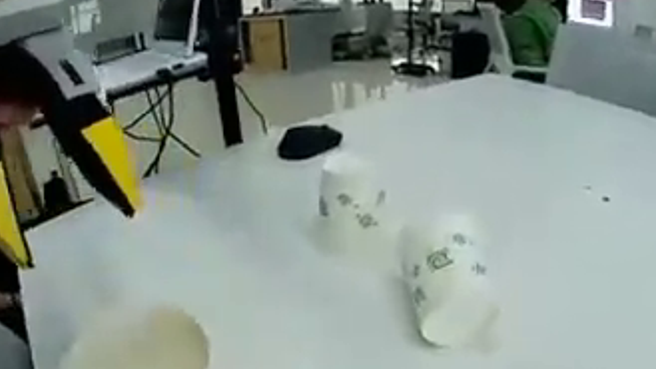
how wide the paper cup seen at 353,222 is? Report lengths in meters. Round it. The paper cup seen at 353,222: about 0.06 meters.
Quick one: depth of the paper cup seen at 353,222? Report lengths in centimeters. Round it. Close to 37 centimeters.
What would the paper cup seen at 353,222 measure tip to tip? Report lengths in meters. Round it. Looks like 0.09 meters.
